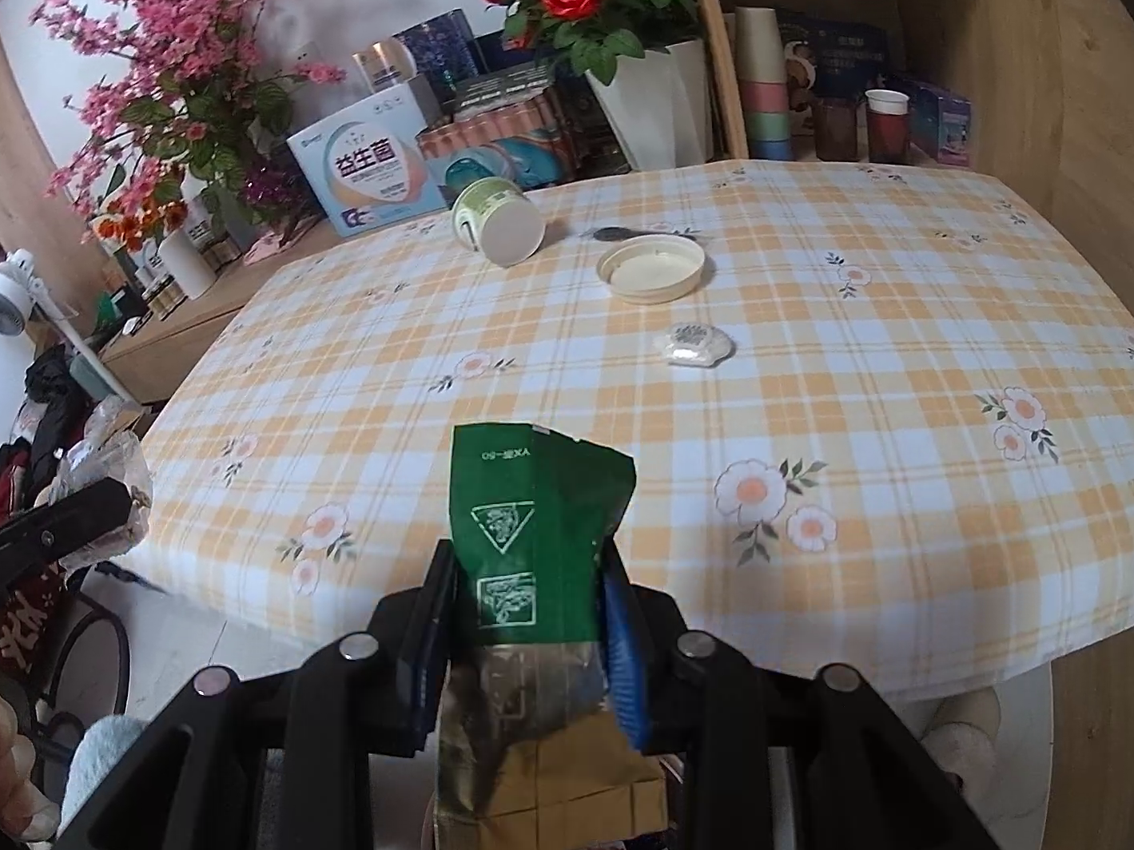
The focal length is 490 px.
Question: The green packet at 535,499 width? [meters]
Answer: Close to 0.035 meters.

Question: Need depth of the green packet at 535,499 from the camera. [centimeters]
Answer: Maybe 11.4 centimeters.

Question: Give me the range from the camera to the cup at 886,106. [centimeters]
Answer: About 40.2 centimeters.

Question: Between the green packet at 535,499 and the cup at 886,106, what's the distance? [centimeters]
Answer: Around 70.9 centimeters.

